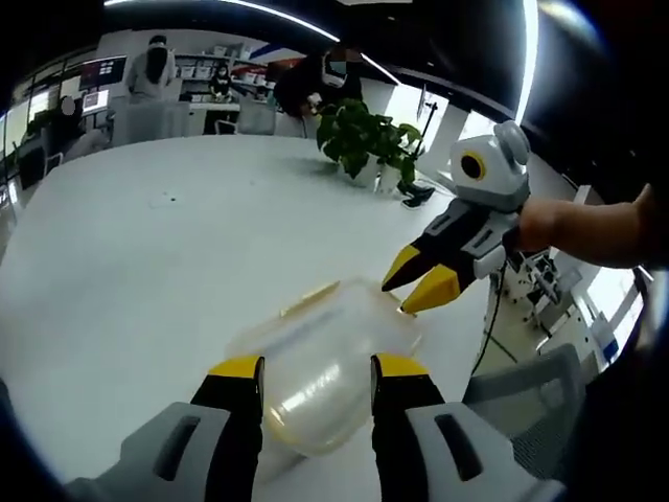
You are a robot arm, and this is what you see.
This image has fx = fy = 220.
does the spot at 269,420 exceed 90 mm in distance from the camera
Yes
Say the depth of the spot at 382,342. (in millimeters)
261 mm.
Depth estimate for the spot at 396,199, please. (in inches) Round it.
I'd estimate 30 in.
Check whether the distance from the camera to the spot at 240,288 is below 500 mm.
Yes
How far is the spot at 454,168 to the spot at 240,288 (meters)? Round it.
Around 0.28 m, point to point.
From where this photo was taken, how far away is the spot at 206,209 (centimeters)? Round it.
About 36 cm from the camera.
